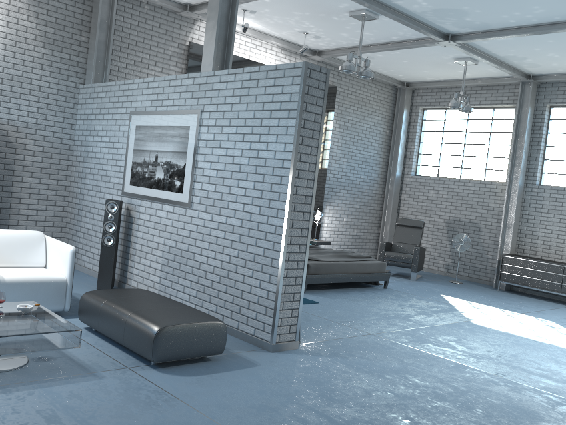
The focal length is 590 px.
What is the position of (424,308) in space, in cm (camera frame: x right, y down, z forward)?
(194, 132, 805)

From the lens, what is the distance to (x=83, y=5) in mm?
8215

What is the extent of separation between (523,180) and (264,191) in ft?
23.8

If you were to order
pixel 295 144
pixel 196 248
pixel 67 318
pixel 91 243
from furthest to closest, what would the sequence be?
pixel 91 243 > pixel 196 248 > pixel 67 318 > pixel 295 144

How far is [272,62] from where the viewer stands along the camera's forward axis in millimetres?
10563

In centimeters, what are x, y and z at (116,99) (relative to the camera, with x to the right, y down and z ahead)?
(-209, -142, 748)

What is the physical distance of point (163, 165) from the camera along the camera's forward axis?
655 cm

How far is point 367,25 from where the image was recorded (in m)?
8.90

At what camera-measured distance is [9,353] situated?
379cm

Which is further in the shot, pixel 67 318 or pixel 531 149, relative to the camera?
pixel 531 149

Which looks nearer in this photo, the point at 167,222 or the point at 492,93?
the point at 167,222

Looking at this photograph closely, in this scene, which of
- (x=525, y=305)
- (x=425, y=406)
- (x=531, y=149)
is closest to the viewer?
(x=425, y=406)

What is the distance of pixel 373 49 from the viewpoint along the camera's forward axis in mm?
10004

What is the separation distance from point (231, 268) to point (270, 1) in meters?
4.49

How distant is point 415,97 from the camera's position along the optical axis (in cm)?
1293

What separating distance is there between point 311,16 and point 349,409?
6.47m

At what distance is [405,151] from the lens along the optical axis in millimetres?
13059

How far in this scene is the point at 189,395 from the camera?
3.87 m

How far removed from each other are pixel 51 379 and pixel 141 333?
0.70 meters

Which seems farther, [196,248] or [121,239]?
[121,239]

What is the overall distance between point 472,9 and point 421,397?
536 centimetres

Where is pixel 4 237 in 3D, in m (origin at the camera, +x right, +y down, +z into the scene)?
(-2.64, 0.24, 5.68)

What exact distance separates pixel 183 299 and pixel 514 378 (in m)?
3.26
